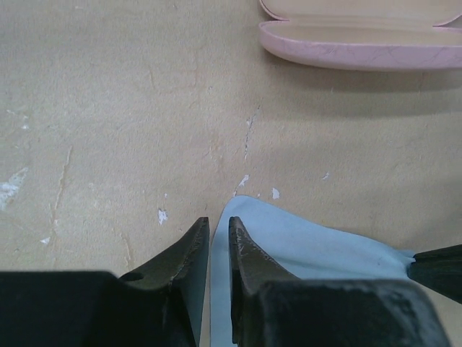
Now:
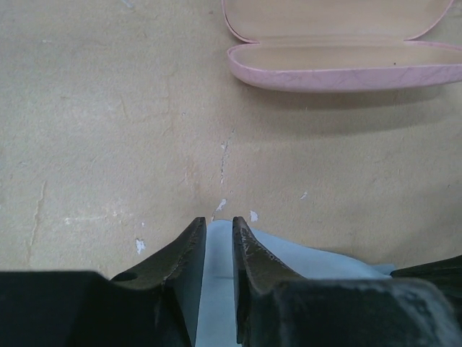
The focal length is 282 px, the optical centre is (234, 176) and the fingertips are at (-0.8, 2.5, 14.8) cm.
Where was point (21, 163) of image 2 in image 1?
[49, 127]
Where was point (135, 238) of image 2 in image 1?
[157, 209]
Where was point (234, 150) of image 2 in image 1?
[259, 126]
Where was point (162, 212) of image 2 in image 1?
[185, 185]
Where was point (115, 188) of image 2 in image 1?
[139, 157]
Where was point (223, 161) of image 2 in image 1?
[247, 137]
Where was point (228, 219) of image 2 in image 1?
[249, 195]
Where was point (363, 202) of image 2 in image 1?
[384, 187]
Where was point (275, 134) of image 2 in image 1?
[300, 114]
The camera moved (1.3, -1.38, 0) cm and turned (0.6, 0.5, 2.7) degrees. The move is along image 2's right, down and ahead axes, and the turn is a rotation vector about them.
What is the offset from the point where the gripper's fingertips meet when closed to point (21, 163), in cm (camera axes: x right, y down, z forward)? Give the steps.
Same point in image 1: (49, 127)
Lens distortion: small
With the camera's turn undone = (49, 127) rotated by (-0.6, -0.5, -2.7) degrees = (44, 139)
Parallax in y = 139 - 163 = -24 px
Pixels from centre = 139 - 176 = -37 px
Depth = (focal length * move down - pixels from centre * move ahead) / parallax = (282 * (-1.38) - (-37) * 0) / (-24) = (-389.16 - 0) / (-24) = -389.16 / (-24) = 16.2 cm
Right of the camera: about -12.5 cm
Down from the camera: about -0.7 cm
From the fingertips = (right, down, depth) - fingertips = (-12.5, -0.7, 16.2) - (-0.8, 2.5, 14.8) = (-11.7, -3.2, 1.4) cm
Is that point where the fingertips would close? no
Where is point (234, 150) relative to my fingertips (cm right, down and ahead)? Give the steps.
Same point in image 1: (259, 126)
Lens distortion: small
With the camera's turn undone = (259, 126) rotated by (-0.6, -0.5, -2.7) degrees = (254, 128)
Parallax in y = 128 - 150 = -22 px
Pixels from centre = 128 - 176 = -48 px
Depth = (focal length * move down - pixels from centre * move ahead) / parallax = (282 * (-1.38) - (-48) * 0) / (-22) = (-389.16 - 0) / (-22) = -389.16 / (-22) = 17.7 cm
Right of the camera = (x - centre x) * depth / focal length = (234 - 234) * 17.7 / 282 = 0.0 cm
Down from the camera = (y - centre y) * depth / focal length = (150 - 176) * 17.7 / 282 = -1.6 cm
From the fingertips = (right, down, depth) - fingertips = (0.0, -1.6, 17.7) - (-0.8, 2.5, 14.8) = (0.8, -4.1, 2.9) cm
Is that point where the fingertips would close? no
